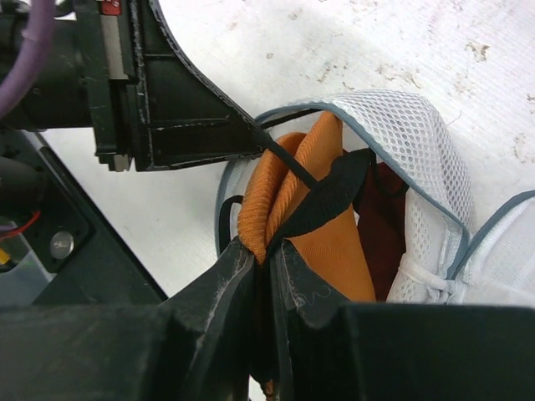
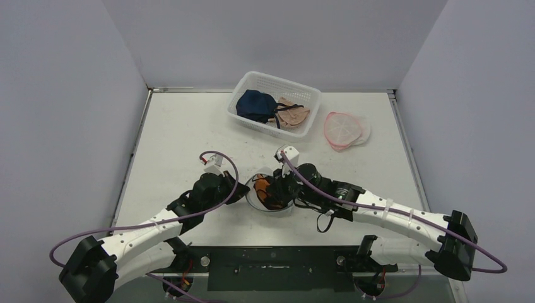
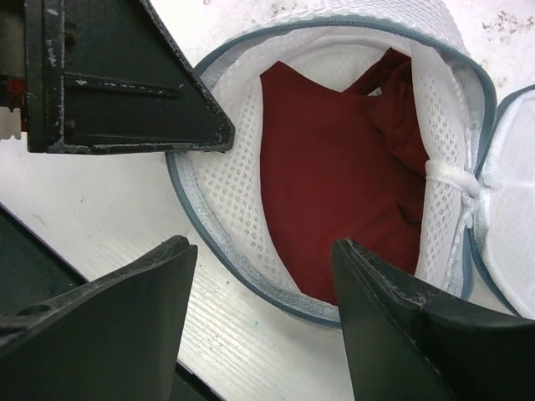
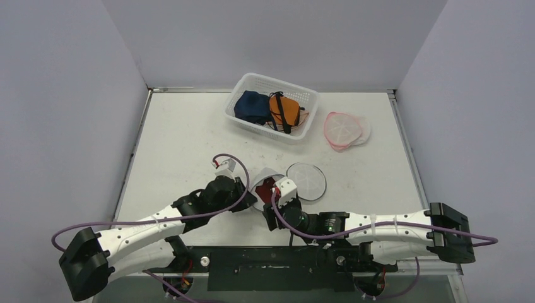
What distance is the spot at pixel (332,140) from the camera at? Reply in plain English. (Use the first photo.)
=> From where the picture was taken, the spot at pixel (332,140) is about 0.177 m away.
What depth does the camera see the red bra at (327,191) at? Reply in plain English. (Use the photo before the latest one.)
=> From the look of it, the red bra at (327,191) is 0.202 m from the camera.
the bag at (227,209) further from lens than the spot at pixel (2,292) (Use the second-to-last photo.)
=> no
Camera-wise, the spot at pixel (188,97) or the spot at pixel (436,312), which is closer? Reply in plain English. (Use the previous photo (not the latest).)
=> When the spot at pixel (188,97) and the spot at pixel (436,312) are compared by distance to the camera, the closer is the spot at pixel (436,312).
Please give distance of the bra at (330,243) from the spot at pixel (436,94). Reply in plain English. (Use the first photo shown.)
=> The bra at (330,243) and the spot at pixel (436,94) sit about 0.222 m from each other.
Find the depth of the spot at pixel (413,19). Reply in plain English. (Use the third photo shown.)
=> The spot at pixel (413,19) sits 0.146 m from the camera.
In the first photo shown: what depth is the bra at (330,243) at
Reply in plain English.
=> Relative to the camera, the bra at (330,243) sits at a depth of 0.155 m.
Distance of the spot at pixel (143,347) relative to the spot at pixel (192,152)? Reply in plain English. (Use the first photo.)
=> A straight line from the spot at pixel (192,152) to the spot at pixel (143,347) would be 0.192 m long.
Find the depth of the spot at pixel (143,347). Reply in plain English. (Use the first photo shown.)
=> Looking through the camera, the spot at pixel (143,347) is about 0.035 m away.
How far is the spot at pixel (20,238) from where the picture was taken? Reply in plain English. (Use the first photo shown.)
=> The spot at pixel (20,238) sits 0.410 m from the camera.
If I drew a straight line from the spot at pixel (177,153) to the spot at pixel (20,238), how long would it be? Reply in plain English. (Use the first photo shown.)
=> A string stretched from the spot at pixel (177,153) to the spot at pixel (20,238) would measure 0.308 m.
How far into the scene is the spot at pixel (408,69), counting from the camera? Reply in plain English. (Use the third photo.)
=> The depth of the spot at pixel (408,69) is 0.202 m.
